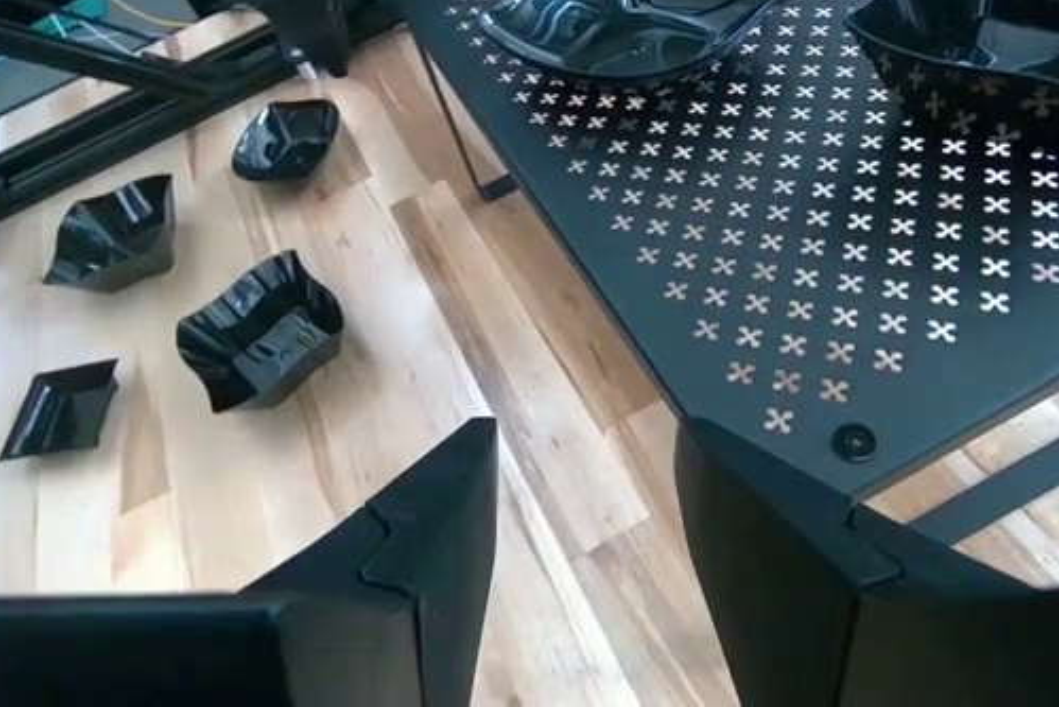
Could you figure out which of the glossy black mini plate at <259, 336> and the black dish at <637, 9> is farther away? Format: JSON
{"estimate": "glossy black mini plate"}
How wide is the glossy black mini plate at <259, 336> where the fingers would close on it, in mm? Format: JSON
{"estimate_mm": 88}
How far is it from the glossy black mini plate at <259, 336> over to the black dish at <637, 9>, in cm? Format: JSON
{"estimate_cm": 29.6}
